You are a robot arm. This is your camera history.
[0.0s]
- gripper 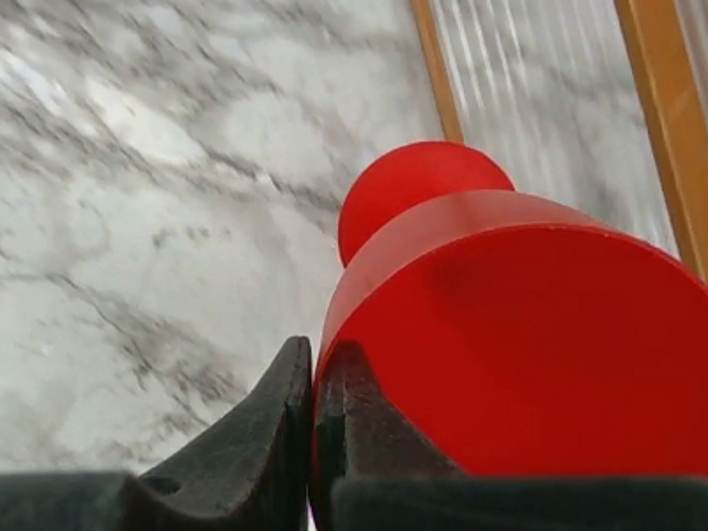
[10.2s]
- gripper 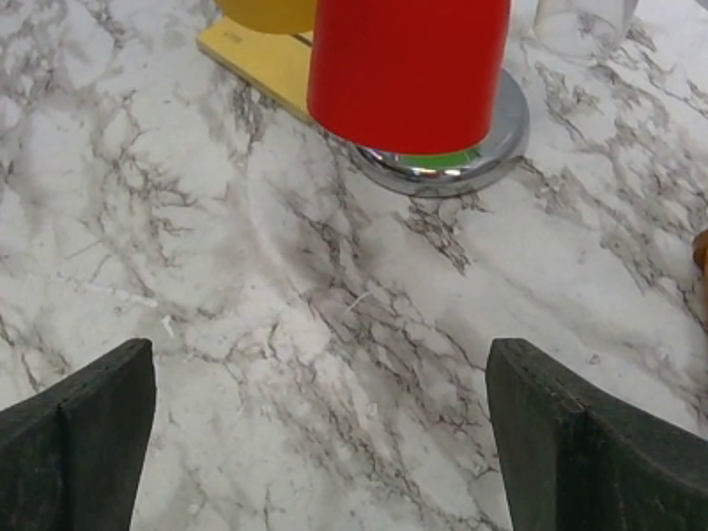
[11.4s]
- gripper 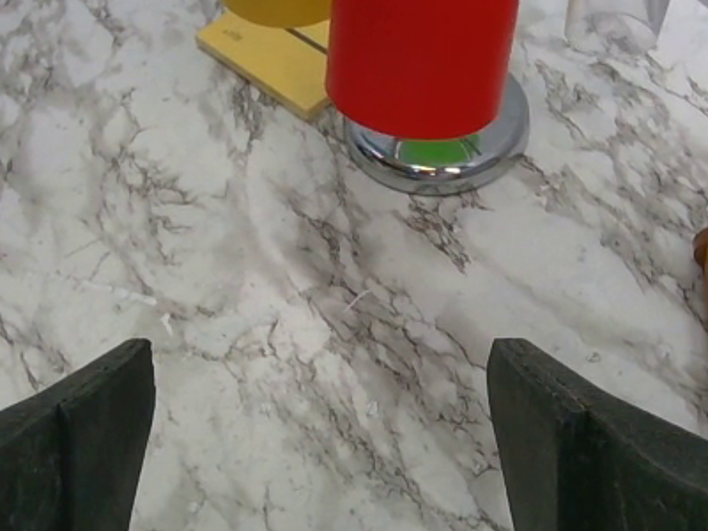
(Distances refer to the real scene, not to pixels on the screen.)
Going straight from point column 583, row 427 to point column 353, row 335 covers 0.376m.
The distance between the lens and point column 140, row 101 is 0.605m.
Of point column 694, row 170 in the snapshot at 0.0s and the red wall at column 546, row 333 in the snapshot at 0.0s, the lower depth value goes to the red wall at column 546, row 333 in the snapshot at 0.0s.
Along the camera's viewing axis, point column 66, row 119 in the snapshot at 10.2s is 0.605m out.
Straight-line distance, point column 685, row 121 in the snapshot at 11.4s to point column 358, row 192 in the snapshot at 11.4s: 0.263m.
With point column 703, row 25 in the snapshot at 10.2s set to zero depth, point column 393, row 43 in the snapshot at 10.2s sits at -0.345m.
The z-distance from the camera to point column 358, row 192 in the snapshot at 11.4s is 0.532m.
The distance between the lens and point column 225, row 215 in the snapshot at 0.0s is 0.389m.
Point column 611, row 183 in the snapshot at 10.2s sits 0.519m from the camera.
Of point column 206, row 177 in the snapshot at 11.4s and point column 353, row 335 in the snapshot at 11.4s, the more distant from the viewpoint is point column 206, row 177 in the snapshot at 11.4s.
